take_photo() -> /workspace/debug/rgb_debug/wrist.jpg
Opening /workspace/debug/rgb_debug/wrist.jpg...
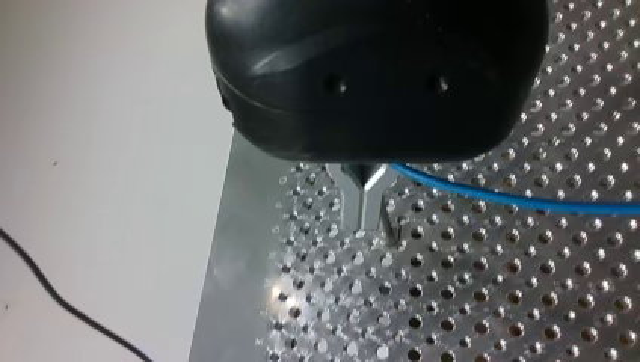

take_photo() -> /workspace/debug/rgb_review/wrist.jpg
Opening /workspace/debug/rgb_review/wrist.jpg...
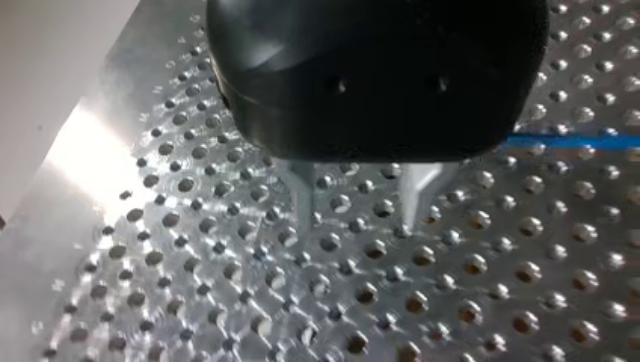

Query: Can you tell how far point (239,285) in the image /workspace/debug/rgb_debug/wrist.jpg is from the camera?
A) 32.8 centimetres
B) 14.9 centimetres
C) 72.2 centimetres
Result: A
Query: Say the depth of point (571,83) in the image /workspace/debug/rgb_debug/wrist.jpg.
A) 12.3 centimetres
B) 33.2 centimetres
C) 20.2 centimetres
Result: B
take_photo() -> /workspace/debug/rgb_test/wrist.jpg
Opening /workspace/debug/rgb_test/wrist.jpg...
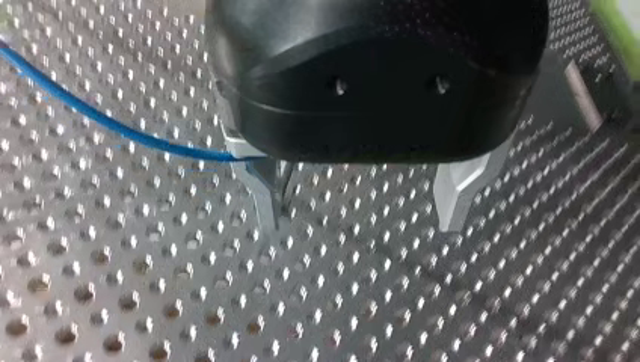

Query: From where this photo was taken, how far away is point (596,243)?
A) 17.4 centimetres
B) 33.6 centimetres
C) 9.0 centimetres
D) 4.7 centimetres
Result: B
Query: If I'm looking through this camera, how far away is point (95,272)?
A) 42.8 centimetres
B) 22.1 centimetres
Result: B
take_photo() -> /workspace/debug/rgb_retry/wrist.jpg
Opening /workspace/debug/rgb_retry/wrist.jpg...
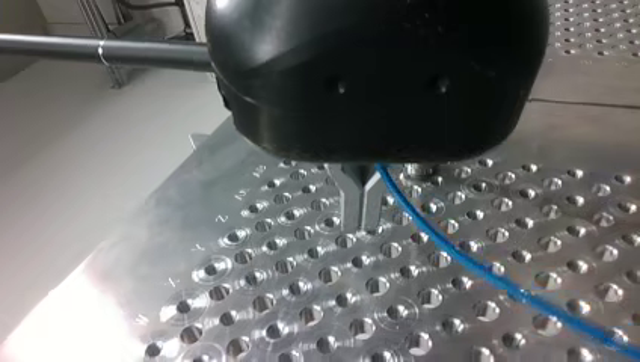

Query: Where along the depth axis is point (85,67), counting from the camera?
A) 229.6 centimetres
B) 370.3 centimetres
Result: A
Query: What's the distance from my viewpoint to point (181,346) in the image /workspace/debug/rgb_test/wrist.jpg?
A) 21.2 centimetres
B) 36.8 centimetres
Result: A
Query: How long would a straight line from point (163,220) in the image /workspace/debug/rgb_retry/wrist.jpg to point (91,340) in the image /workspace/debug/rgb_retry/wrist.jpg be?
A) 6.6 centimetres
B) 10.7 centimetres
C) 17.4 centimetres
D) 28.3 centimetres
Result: A
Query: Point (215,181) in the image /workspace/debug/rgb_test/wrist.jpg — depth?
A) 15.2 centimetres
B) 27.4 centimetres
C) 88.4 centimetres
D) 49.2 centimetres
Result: B
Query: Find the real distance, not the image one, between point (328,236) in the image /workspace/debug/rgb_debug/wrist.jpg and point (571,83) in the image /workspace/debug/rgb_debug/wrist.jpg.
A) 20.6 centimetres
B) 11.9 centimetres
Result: A
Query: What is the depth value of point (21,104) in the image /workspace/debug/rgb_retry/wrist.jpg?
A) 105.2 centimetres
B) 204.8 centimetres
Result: B
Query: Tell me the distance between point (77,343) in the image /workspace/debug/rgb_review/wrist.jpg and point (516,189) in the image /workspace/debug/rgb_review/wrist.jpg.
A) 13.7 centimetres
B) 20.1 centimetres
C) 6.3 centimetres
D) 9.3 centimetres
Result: B
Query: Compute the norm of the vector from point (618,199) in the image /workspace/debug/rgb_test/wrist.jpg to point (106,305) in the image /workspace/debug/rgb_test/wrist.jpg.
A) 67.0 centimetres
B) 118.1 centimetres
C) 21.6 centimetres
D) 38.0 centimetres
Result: D
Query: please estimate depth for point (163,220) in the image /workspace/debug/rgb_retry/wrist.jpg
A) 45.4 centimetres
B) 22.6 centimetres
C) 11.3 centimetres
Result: B
